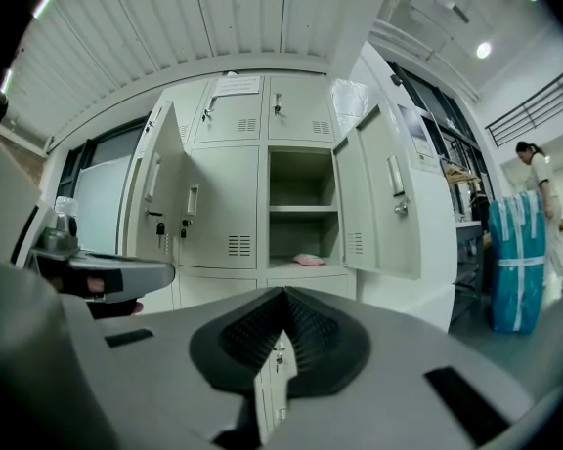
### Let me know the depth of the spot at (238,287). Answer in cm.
42.5 cm.

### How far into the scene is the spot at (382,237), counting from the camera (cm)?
30.6 cm.

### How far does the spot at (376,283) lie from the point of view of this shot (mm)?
397 mm.

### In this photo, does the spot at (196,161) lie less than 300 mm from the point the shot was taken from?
Nope.

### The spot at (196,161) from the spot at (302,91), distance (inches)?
21.9 in.

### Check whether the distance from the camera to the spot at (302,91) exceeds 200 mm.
Yep.

